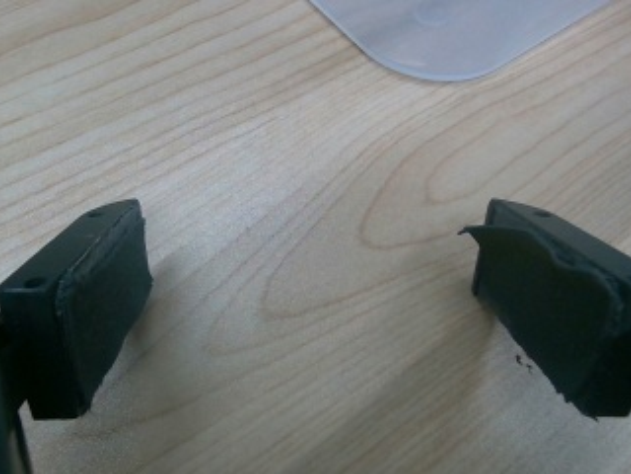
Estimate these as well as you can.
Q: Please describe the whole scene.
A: Two dark gripper fingers reach in from the left and right over a pale wood-grain surface. At the top, part of a translucent, whitish object with a rounded corner is visible. Nothing is held between the fingers.
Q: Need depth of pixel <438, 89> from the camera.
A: 134 mm
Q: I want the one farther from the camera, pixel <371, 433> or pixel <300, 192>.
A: Pixel <300, 192>
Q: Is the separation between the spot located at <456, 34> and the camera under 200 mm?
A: Yes
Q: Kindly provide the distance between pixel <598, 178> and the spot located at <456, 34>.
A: 62 mm
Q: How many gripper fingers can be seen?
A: Two fingers
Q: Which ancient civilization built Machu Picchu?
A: Machu Picchu was built by the Inca.
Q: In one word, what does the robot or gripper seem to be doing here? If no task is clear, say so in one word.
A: Unclear
